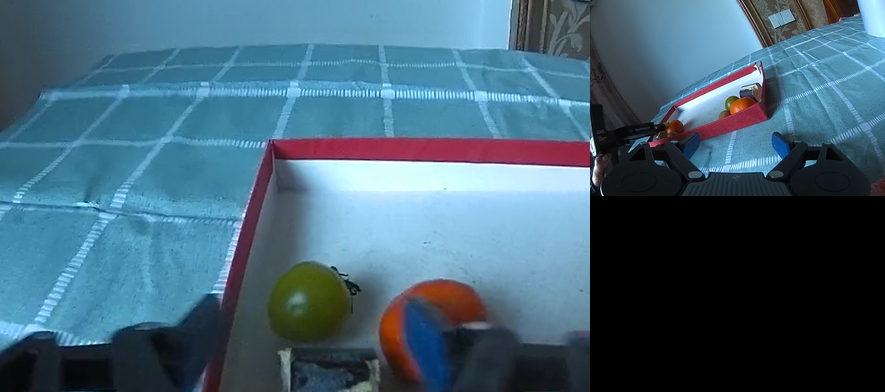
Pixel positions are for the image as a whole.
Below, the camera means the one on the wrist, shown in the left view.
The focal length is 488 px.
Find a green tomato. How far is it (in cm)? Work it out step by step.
Position in the image: (308, 310)
Edges: (270, 291), (350, 316)
Size in pixels = √((350 - 270)² + (316 - 291)²) = 84 px
Physical size ≈ 3.4 cm
Distance = focal length × physical size / size in pixels = 488 × 3.4 / 84 = 19.8 cm
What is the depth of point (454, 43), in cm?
84.4
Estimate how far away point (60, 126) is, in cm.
41.9
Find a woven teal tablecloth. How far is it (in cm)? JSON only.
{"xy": [66, 229], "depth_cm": 27.9}
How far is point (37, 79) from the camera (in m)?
0.74
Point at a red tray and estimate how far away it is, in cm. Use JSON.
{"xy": [470, 150], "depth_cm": 29.3}
